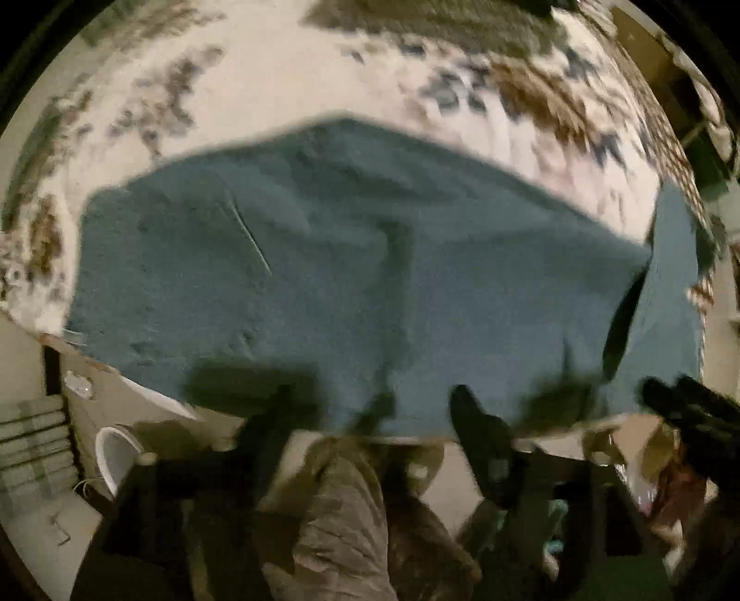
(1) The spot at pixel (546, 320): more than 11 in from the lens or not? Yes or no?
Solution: No
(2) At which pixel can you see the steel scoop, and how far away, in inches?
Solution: No steel scoop visible
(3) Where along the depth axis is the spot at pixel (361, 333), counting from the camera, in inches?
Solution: 7.7 in
